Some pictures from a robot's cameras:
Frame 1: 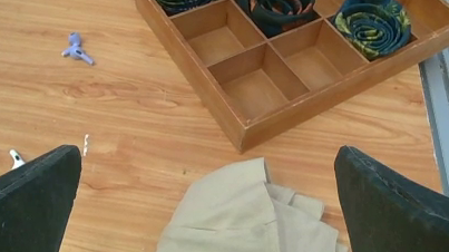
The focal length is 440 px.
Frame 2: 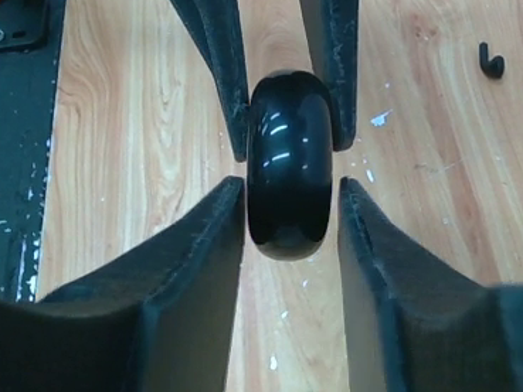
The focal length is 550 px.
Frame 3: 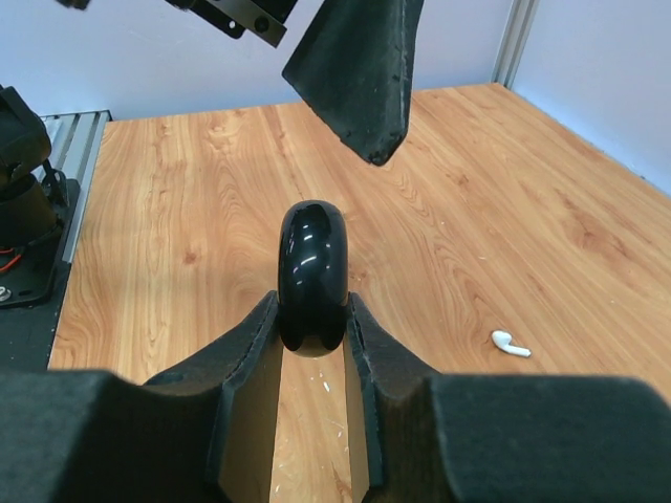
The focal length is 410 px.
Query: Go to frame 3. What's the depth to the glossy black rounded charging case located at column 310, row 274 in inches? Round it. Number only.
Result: 4
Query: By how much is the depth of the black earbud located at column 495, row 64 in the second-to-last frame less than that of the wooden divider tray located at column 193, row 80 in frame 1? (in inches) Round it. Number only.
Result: 5
